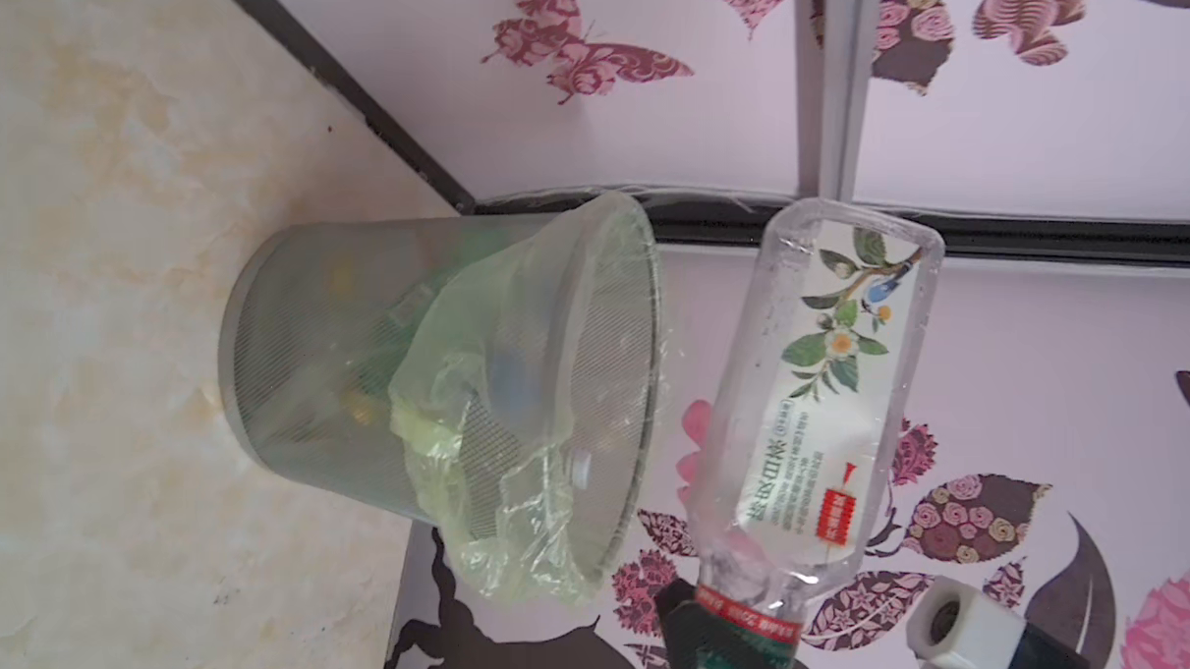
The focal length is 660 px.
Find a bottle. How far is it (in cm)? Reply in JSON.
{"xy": [813, 390], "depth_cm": 24.7}
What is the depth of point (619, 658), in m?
0.72
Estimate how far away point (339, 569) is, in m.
0.66
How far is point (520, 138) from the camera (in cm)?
73.0
